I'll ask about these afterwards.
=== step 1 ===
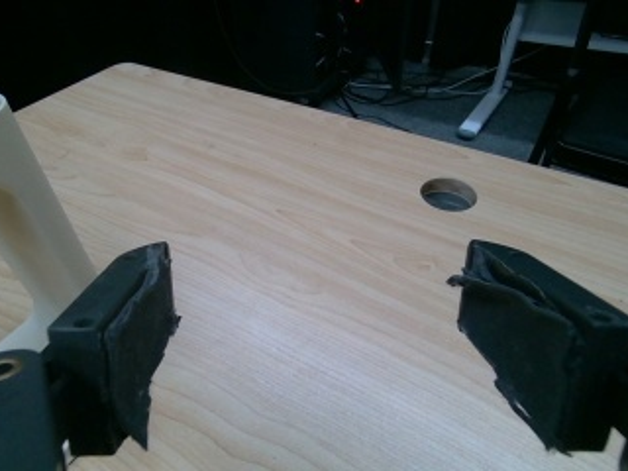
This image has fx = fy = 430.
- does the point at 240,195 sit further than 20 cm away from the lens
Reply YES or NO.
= YES.
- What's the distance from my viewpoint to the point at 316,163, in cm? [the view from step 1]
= 44.5
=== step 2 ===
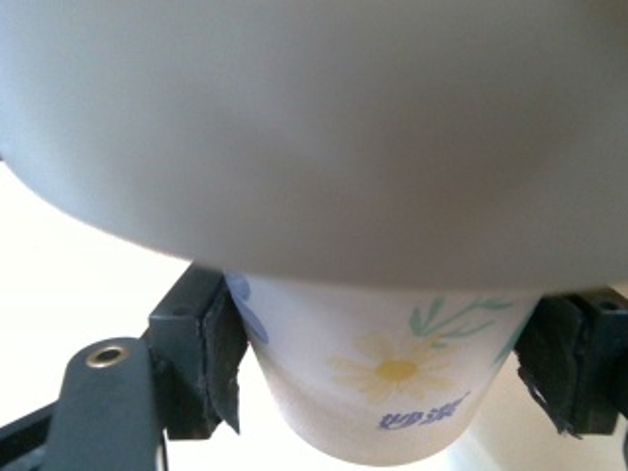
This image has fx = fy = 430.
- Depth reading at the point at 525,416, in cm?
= 19.7
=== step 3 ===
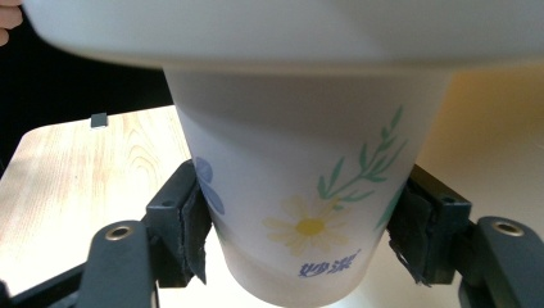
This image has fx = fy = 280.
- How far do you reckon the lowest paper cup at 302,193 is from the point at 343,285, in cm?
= 4.1
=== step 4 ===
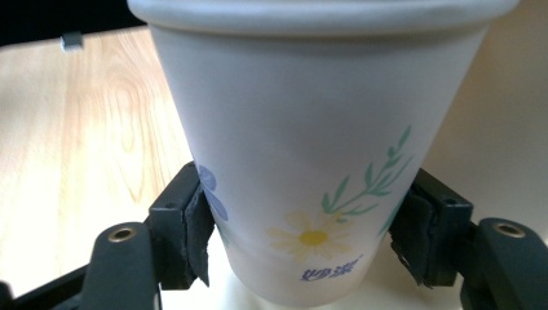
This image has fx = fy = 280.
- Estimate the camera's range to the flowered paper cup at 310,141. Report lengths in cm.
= 4.5
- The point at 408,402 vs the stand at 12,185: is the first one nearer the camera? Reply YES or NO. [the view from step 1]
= NO.
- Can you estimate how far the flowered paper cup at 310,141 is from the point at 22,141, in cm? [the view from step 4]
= 25.3
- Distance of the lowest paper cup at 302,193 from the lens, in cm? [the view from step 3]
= 5.7
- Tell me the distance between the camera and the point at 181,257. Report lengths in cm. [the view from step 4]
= 6.9
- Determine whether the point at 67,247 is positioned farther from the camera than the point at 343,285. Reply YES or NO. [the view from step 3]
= YES.
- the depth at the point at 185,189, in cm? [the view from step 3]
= 7.6
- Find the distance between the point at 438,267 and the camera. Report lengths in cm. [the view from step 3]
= 7.3
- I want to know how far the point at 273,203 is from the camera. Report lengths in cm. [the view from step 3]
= 5.9
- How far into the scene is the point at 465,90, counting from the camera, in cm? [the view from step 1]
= 196.0
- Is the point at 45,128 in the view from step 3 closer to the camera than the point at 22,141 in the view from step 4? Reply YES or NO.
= NO.
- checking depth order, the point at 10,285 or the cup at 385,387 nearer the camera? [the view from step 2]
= cup at 385,387
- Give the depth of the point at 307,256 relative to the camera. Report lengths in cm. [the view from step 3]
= 6.7
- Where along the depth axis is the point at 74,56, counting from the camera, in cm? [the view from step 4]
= 32.3
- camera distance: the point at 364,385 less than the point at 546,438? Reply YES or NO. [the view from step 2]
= YES.
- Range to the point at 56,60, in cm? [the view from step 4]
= 31.5
